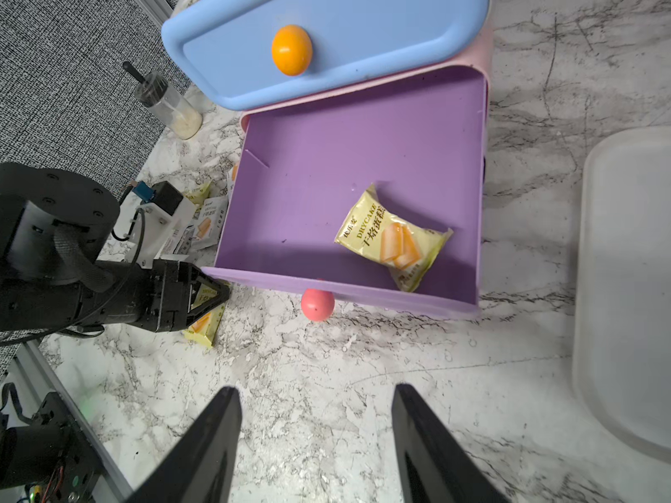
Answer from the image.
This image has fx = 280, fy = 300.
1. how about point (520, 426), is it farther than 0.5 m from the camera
No
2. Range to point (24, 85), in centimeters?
Depth: 47.7 cm.
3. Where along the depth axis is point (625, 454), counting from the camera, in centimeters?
19.2 cm, roughly.
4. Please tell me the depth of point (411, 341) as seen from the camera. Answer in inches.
I'd estimate 10.4 in.
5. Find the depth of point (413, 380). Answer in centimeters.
It's 25.2 cm away.
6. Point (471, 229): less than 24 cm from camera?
Yes
